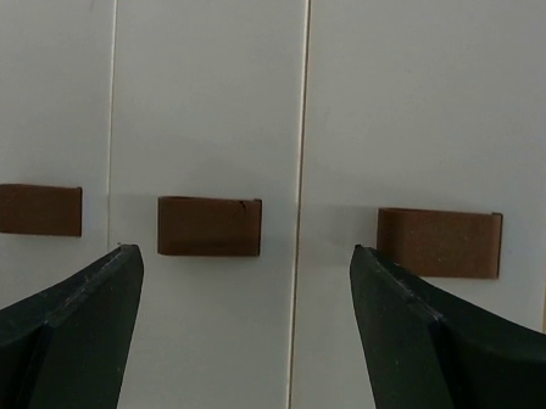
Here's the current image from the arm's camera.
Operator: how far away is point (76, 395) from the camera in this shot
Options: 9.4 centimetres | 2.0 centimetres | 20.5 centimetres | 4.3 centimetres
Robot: 9.4 centimetres
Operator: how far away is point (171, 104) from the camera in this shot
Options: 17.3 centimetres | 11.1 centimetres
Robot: 17.3 centimetres
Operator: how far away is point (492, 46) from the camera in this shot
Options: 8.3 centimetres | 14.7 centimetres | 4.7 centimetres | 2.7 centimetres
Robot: 14.7 centimetres
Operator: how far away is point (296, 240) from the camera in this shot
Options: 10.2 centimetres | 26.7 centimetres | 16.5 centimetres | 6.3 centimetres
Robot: 16.5 centimetres
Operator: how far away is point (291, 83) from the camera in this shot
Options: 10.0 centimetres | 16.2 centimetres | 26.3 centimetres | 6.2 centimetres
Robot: 16.2 centimetres
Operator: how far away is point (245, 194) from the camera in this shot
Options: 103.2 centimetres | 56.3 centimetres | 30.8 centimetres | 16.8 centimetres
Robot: 16.8 centimetres
